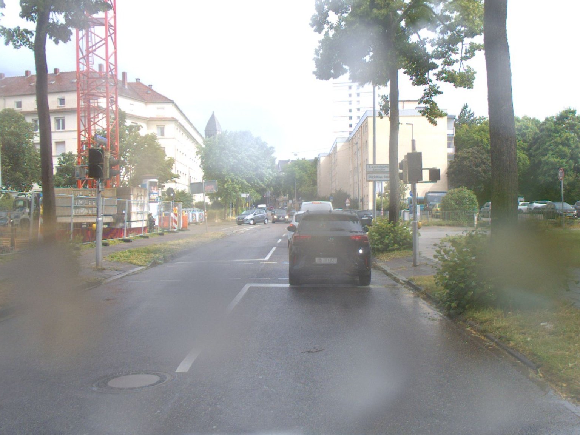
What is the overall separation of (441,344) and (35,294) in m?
7.21

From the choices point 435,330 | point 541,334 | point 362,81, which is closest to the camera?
point 541,334

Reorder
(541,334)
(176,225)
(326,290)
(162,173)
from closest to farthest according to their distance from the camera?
(541,334)
(326,290)
(176,225)
(162,173)

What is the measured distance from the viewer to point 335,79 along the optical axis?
23.2 m

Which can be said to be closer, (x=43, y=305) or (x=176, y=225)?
(x=43, y=305)

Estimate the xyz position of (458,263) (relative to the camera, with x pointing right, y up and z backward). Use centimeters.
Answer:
(256, -67, -915)

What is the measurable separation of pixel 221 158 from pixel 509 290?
67923 mm

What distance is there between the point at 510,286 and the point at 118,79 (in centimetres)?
3723

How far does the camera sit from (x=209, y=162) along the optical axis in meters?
74.9

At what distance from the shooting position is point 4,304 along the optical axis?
1001cm

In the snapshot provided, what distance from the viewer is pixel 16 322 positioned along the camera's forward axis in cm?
940

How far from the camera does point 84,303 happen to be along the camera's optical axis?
11263 mm

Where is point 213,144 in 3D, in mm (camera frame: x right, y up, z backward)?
(-9484, 8696, -76068)

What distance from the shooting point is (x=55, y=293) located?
1168 centimetres

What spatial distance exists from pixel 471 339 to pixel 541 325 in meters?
1.49

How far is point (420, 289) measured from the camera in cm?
1209

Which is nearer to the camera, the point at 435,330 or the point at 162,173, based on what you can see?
the point at 435,330

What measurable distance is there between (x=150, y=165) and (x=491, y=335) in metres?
45.6

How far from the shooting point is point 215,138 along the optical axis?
2959 inches

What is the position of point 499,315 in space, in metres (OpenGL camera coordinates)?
(2.87, -1.28, -8.27)

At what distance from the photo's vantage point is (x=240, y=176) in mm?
75356

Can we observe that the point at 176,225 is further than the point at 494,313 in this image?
Yes

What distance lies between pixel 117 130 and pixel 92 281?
29111mm
